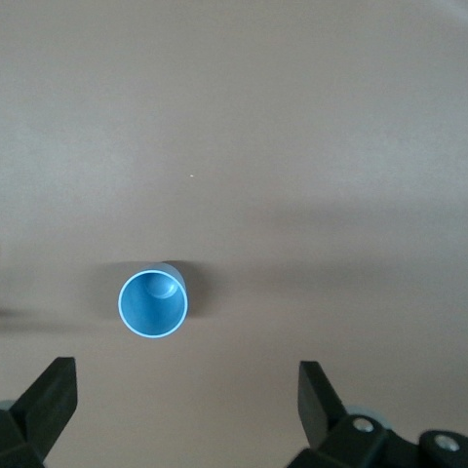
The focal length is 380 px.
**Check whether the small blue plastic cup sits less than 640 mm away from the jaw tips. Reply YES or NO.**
YES

